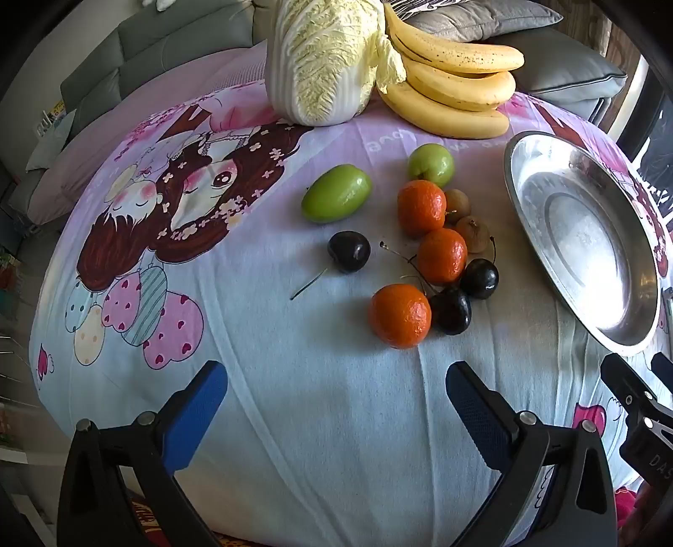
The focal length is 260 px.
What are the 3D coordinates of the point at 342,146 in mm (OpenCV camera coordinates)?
(6, -132, 213)

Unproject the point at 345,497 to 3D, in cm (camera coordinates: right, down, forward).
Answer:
(0.6, 12.0, 11.3)

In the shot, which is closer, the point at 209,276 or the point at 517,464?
the point at 517,464

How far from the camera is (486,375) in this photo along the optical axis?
131 mm

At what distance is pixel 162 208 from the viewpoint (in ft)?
0.713

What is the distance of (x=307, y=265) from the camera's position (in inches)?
6.77

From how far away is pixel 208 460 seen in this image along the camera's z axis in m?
0.126

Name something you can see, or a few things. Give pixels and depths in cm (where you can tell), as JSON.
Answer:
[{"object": "cabbage", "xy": [324, 63]}, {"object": "dark cherry", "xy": [451, 310], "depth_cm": 13.5}]

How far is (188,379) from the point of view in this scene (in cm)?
15.0

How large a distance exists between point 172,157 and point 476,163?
335mm

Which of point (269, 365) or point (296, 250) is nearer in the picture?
point (269, 365)

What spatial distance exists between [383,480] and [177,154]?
368 mm

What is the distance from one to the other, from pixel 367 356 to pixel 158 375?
6.02 inches

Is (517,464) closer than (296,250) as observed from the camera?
Yes

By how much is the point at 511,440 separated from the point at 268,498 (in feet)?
0.454

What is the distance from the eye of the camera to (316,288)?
0.541 feet

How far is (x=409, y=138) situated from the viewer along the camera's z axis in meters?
0.210

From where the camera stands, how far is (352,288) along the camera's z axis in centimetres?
16.2
